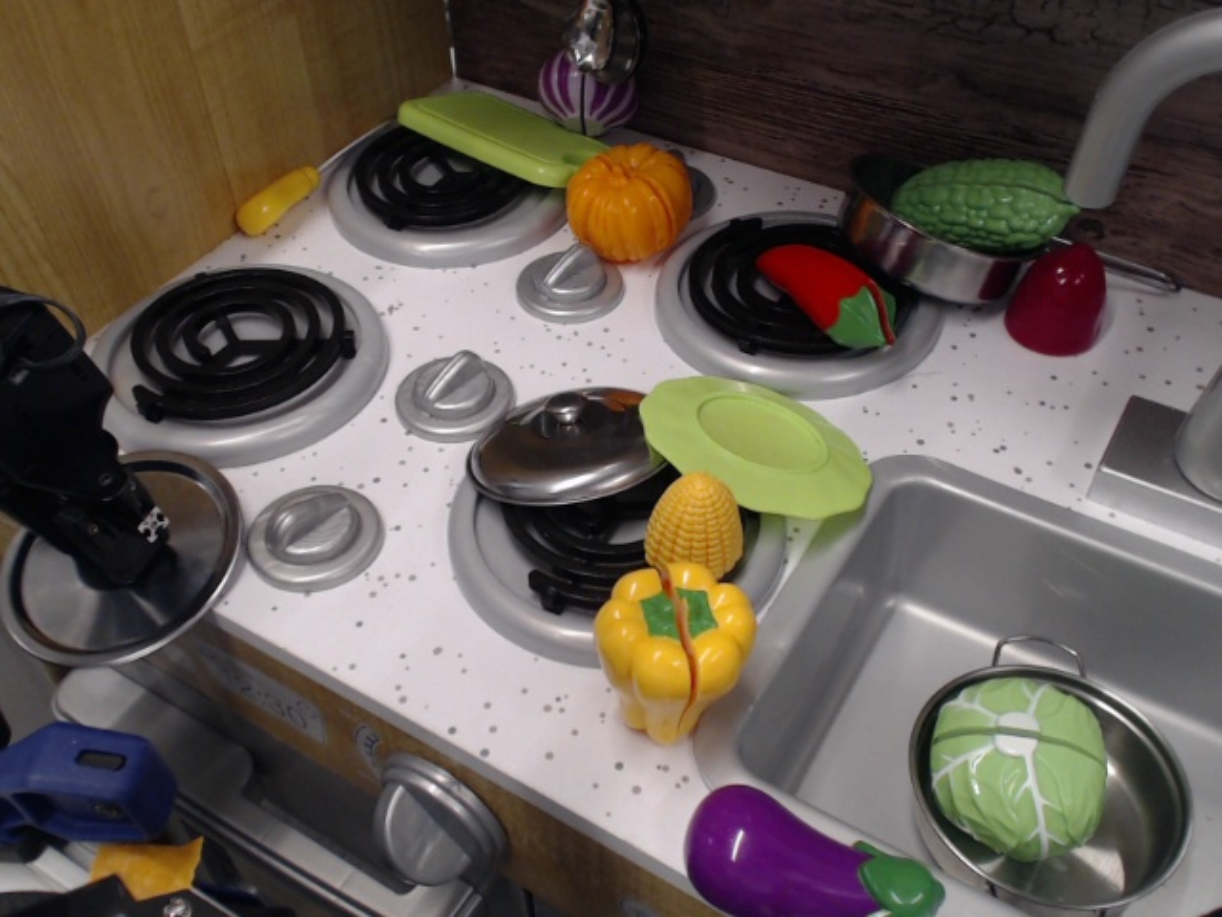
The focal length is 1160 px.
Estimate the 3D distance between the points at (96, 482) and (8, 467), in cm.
3.1
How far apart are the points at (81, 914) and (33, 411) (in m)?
0.19
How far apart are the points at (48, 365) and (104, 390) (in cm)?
2.7
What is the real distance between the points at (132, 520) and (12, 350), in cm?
6.9
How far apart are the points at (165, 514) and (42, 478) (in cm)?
4.2
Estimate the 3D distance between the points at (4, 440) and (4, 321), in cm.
3.9
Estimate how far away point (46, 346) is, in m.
0.39
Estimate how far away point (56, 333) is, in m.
0.39
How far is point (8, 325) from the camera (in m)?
0.38
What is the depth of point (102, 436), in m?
0.41
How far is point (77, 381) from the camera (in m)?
0.41
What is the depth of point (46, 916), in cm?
26.4
